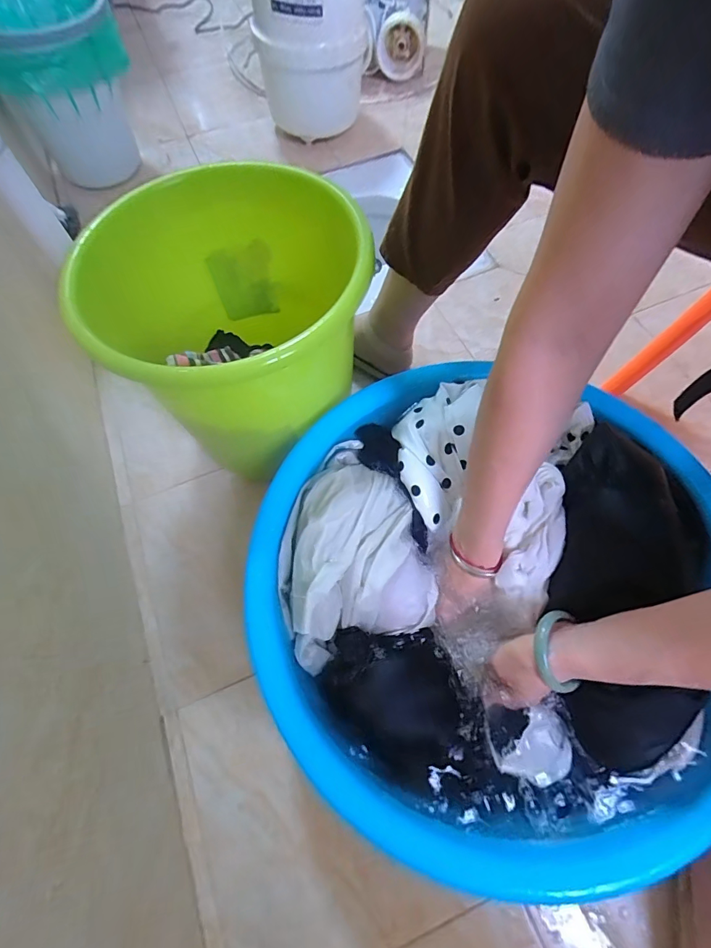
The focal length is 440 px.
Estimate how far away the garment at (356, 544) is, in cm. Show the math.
Endpoints: (343, 442), (402, 633)
True span ≈ 20.0 cm
Span in pixels = √((402 − 343)² + (633 − 442)²) = 200 px
Depth = focal length × true span / span in pixels = 440 × 20.0 / 200 = 44.0 cm
